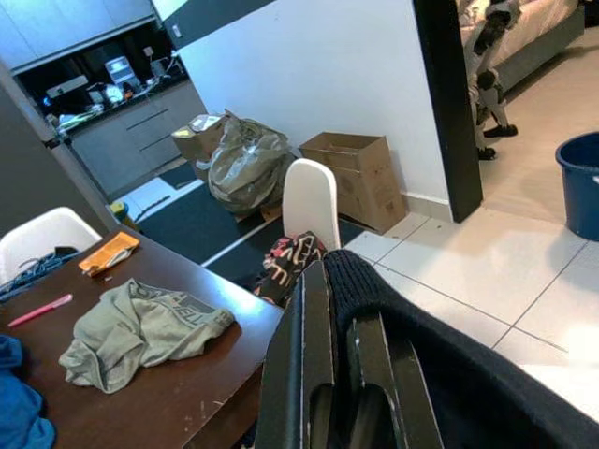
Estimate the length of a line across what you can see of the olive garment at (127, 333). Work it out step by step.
Real size ≈ 20.7 cm
Opposite edges: (59, 364), (200, 301)
Apparent size = √((200 - 59)² + (364 - 301)²) = 154 px
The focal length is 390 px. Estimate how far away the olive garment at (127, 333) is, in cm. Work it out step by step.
Distance = focal length · real size / apparent size = 390 · 20.7 / 154 = 52.4 cm
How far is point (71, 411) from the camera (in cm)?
49.4
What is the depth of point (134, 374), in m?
0.50
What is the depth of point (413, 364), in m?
0.07
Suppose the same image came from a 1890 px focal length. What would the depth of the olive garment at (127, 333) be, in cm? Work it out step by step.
Distance = focal length · real size / apparent size = 1890 · 20.7 / 154 = 254.0 cm
